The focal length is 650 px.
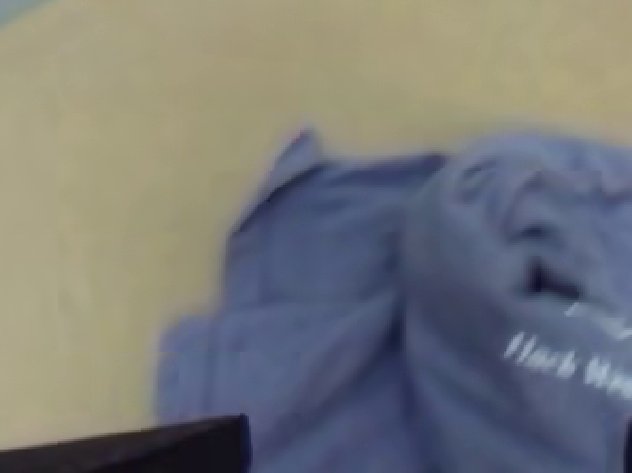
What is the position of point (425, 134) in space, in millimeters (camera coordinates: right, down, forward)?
(58, -56, 347)

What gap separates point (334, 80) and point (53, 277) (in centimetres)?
18.5

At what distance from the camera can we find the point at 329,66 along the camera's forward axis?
0.365 meters

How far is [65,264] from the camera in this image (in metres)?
0.304

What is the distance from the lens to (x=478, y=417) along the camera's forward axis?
22.9 cm

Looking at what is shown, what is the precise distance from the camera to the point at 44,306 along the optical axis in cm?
29.4

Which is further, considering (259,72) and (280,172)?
(259,72)

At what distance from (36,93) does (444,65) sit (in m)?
0.240

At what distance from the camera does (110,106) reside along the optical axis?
1.137 feet

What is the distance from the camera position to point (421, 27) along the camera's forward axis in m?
0.385

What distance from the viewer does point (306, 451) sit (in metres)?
0.257

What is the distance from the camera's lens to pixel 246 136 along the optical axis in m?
0.341

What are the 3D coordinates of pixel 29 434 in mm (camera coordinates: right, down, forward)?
(-133, 86, 266)

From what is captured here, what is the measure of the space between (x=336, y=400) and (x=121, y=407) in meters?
0.097

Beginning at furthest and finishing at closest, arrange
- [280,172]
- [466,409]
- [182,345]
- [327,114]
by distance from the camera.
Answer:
[327,114] → [280,172] → [182,345] → [466,409]

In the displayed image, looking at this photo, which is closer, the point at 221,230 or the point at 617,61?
the point at 221,230

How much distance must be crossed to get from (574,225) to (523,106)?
0.142 m

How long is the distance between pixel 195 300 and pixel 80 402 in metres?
0.072

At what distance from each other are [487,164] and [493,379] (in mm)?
83

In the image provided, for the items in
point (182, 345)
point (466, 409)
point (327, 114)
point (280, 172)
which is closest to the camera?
point (466, 409)

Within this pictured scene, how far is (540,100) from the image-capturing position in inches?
14.38

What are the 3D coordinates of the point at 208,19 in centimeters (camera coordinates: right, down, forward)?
(-6.9, -13.1, 37.9)

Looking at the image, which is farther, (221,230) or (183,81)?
(183,81)
